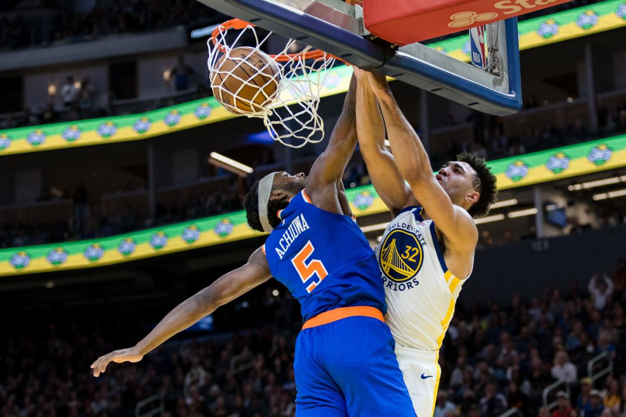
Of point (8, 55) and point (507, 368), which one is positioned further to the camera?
point (8, 55)

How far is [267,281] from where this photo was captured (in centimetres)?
2584

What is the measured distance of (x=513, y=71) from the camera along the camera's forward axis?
4398 millimetres

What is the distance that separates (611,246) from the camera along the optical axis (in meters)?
17.6

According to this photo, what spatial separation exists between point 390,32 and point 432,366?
1.61 meters

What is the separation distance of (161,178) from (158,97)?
2.59 m

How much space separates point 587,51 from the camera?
798 inches

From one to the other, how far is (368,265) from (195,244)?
744 inches

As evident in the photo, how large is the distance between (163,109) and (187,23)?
4.61m

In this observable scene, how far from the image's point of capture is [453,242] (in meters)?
4.02

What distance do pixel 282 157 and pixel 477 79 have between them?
21151 mm

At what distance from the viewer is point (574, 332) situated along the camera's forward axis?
532 inches

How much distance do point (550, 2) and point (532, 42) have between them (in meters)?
16.1

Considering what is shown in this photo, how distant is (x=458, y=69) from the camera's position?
4055 mm

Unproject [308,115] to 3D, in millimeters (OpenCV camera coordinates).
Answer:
(-30, -591, 5410)

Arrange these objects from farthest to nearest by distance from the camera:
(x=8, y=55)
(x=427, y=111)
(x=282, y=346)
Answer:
(x=8, y=55)
(x=427, y=111)
(x=282, y=346)

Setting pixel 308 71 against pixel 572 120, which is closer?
pixel 308 71

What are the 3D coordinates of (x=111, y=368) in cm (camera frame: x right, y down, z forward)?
(-531, 422, 2239)

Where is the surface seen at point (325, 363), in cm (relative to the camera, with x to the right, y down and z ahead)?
(6, 70, 385)

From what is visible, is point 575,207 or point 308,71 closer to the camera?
point 308,71

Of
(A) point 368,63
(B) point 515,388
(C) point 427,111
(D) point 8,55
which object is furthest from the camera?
(D) point 8,55

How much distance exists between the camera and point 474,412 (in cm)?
1175

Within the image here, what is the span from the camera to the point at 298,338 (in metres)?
4.10
